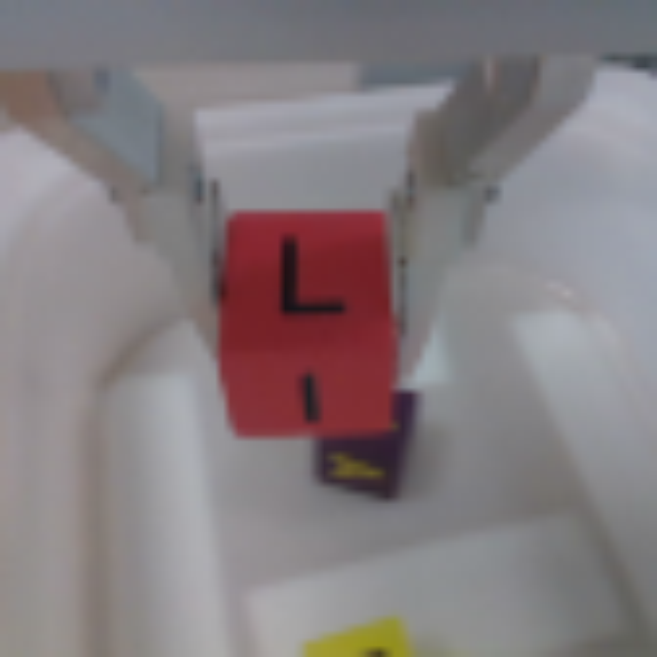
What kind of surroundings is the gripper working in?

It is working over what looks like a white container with rounded corners.

How far is the spot at (527, 551) from me, looking through this camera, in mm?

about 330 mm

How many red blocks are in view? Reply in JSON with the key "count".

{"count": 1}

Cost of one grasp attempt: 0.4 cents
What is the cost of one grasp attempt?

One grasp attempt costs 0.4 cents.

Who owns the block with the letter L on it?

Can't tell from the photo.

